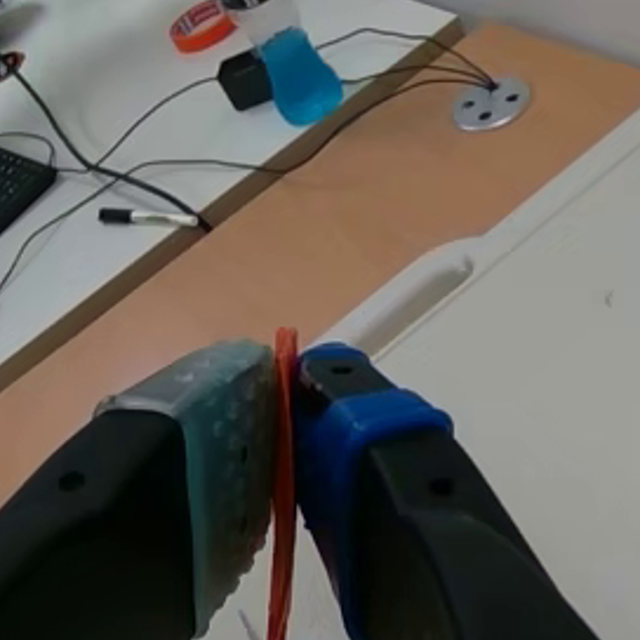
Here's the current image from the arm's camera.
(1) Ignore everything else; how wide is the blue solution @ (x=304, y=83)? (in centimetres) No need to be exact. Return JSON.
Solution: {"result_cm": 6}
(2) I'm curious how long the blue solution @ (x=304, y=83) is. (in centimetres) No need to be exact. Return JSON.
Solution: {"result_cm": 9}
